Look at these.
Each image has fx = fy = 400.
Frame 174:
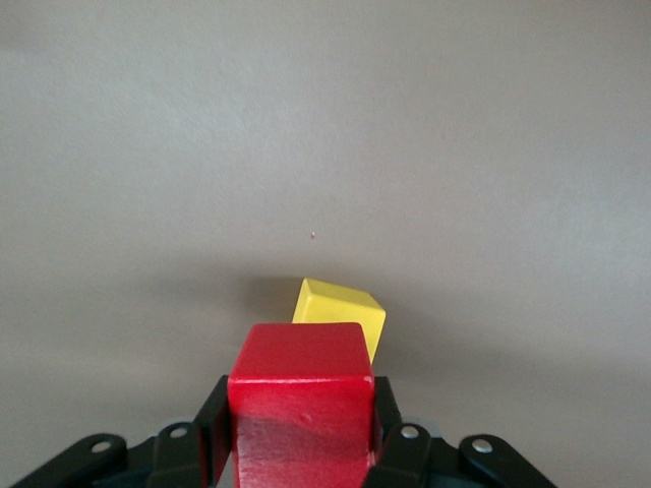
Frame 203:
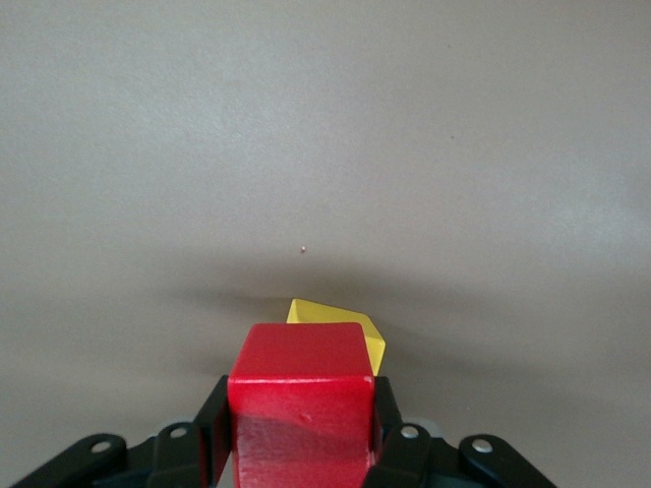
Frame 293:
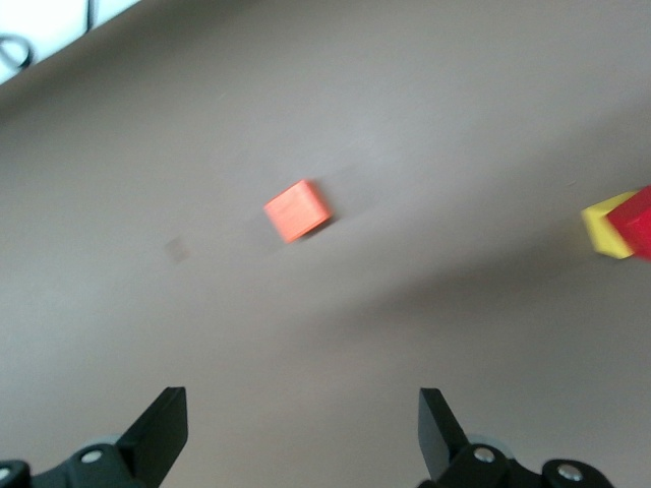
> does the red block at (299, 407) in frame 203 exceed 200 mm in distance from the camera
Nope
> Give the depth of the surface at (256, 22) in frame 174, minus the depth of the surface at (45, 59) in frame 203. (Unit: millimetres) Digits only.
39
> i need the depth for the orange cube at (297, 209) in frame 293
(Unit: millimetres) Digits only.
419
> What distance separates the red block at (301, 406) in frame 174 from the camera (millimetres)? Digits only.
132
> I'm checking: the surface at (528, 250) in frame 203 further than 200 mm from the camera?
Yep
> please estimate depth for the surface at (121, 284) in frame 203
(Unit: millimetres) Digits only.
231
